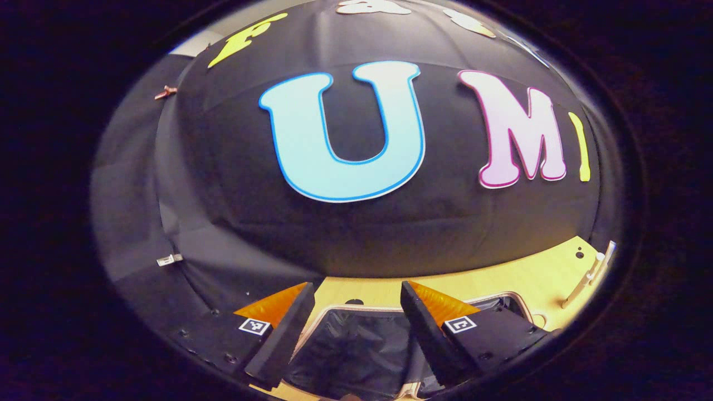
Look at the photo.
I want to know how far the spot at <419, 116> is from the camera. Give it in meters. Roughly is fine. 0.28 meters
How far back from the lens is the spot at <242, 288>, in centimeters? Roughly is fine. 45 centimeters
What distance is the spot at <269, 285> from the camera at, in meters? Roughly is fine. 0.49 meters
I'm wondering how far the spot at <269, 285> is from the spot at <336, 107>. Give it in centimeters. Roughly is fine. 60 centimeters
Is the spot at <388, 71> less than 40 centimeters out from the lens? Yes
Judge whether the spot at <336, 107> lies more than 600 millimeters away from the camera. No
